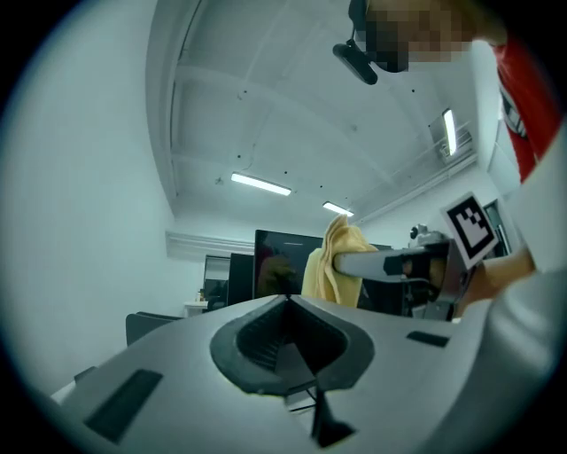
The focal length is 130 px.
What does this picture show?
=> A wide, round view of a white room in which a gripper holds up a yellow cloth in front of a dark screen, with a person in red leaning in at the right.
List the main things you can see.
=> Yellow cloth, grippers, dark screen, black-and-white marker, ceiling lights, person in red
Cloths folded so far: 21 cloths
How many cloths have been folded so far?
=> 21 cloths have been folded so far.
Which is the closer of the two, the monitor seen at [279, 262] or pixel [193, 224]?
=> That would be the monitor seen at [279, 262].
